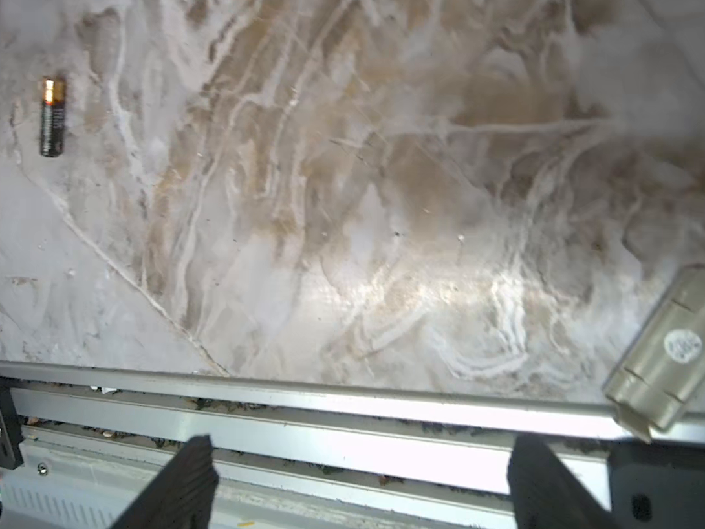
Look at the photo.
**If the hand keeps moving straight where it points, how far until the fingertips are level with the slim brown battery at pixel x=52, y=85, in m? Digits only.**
0.185

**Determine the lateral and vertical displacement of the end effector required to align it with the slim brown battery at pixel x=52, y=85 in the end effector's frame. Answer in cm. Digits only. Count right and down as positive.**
[-16.9, -3.6]

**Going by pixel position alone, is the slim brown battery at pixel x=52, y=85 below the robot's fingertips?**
no

